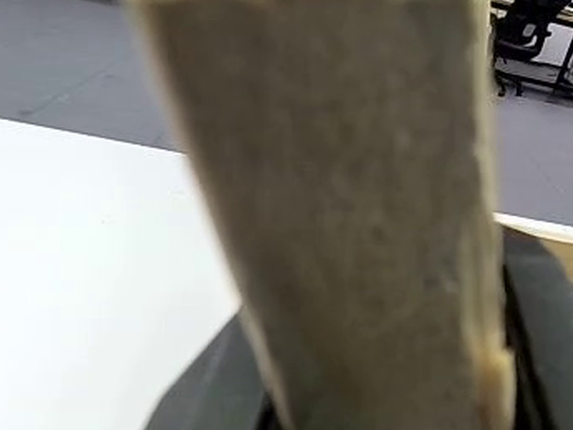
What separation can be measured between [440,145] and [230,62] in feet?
0.074

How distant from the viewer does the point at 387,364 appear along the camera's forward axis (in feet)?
0.185

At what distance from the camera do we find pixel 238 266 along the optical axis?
0.057 meters

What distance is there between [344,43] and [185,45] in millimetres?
15

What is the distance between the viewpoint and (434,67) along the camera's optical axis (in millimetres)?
49

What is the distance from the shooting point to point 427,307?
2.14 inches

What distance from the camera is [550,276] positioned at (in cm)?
6.4

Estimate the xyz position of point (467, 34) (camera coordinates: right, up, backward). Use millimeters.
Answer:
(18, 18, -48)

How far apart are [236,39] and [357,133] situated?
1.5 cm

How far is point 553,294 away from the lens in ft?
0.203

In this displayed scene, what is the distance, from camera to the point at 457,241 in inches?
2.07

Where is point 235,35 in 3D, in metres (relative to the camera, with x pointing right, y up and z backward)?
(-0.005, 0.017, -0.050)

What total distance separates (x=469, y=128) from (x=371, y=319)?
0.93 inches

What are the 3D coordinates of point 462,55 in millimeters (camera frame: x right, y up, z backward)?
(18, 16, -48)

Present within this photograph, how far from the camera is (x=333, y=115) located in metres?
0.051

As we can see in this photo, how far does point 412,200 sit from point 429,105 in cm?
1.0

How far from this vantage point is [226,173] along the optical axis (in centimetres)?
5.4
